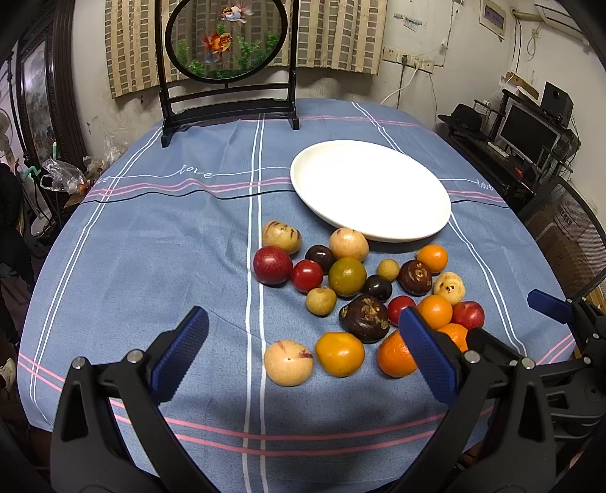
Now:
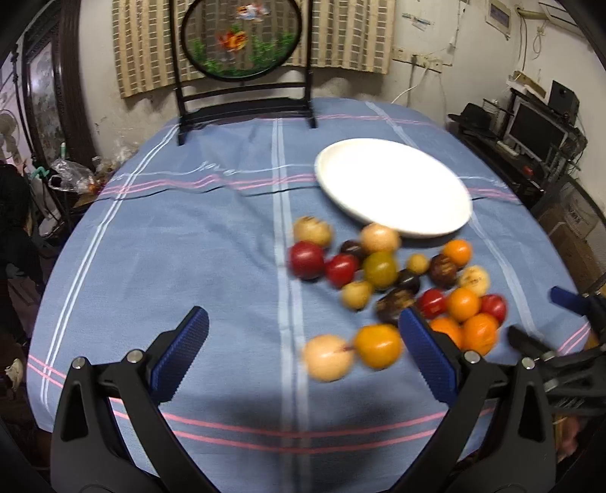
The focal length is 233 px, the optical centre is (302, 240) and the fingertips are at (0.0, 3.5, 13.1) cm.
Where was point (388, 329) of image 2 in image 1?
[351, 336]
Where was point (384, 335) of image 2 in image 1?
[346, 342]
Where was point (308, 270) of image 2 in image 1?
[273, 275]
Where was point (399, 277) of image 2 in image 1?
[365, 283]
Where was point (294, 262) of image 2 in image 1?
[259, 267]
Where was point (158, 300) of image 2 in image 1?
[135, 302]
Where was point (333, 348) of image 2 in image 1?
[293, 354]
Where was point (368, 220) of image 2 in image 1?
[339, 224]
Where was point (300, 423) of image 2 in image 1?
[262, 424]
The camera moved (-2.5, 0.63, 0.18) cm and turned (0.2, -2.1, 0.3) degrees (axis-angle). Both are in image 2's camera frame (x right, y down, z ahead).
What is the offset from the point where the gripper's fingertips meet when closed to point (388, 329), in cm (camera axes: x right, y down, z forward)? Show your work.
Same point in image 1: (351, 336)
Lens distortion: too large to triangulate
Estimated depth ≈ 17.2 cm
Right of the camera ≈ 7.1 cm
Down from the camera ≈ 7.3 cm
From the fingertips = (right, down, depth) − fingertips = (7.1, 7.3, 17.2) − (0.0, 3.5, 13.1) = (7.1, 3.8, 4.1) cm
Between the fingers? no
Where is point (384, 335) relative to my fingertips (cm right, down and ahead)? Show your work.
Same point in image 1: (346, 342)
Lens distortion: too large to triangulate
Estimated depth ≈ 16.9 cm
Right of the camera ≈ 6.6 cm
Down from the camera ≈ 7.6 cm
From the fingertips = (right, down, depth) − fingertips = (6.6, 7.6, 16.9) − (0.0, 3.5, 13.1) = (6.6, 4.1, 3.8) cm
Between the fingers? no
